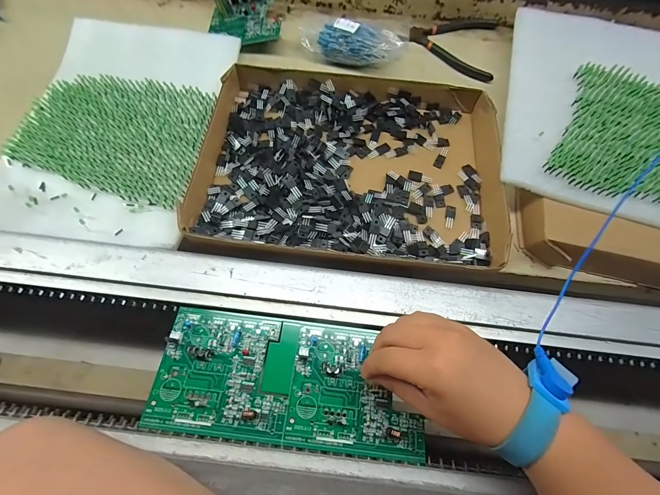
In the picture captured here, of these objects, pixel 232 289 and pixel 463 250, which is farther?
pixel 463 250

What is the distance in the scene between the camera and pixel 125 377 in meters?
0.350

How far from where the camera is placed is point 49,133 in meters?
0.346

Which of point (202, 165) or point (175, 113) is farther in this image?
point (175, 113)

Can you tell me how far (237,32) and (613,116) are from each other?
47.6 centimetres

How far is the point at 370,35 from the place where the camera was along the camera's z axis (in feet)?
1.305

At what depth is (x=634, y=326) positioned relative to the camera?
284 millimetres

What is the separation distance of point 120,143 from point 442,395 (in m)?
0.396

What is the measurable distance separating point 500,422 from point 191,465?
20.9cm

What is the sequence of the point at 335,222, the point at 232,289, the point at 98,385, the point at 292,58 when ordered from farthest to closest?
1. the point at 292,58
2. the point at 98,385
3. the point at 335,222
4. the point at 232,289

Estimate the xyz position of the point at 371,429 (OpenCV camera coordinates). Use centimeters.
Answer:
(3.2, 14.2, 24.4)

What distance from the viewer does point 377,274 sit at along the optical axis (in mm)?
294

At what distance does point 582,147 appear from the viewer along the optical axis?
1.081 feet

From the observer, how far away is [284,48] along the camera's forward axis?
0.437m

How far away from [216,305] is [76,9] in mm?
521

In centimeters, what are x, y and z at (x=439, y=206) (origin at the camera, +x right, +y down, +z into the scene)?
(11.9, -4.4, 33.9)

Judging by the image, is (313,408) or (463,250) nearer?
(313,408)

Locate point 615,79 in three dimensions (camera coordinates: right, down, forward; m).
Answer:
(0.330, -0.194, 0.360)

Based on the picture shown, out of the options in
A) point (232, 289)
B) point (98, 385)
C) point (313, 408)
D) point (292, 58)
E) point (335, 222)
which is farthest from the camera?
point (292, 58)

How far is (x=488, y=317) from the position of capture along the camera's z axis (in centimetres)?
27.9

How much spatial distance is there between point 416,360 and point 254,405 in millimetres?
135

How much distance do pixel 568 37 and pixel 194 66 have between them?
0.485 meters

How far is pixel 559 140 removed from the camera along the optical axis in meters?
0.332
